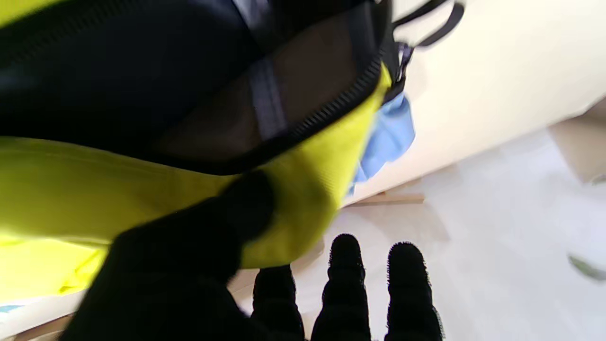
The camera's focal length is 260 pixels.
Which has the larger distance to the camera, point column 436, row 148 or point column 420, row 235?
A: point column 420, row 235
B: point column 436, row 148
A

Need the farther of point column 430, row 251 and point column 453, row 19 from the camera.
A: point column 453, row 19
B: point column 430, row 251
B

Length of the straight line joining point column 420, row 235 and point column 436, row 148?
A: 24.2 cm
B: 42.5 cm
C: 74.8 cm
A

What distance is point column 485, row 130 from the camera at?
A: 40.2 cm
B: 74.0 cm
A

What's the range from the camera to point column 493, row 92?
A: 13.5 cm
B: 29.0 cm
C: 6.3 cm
B

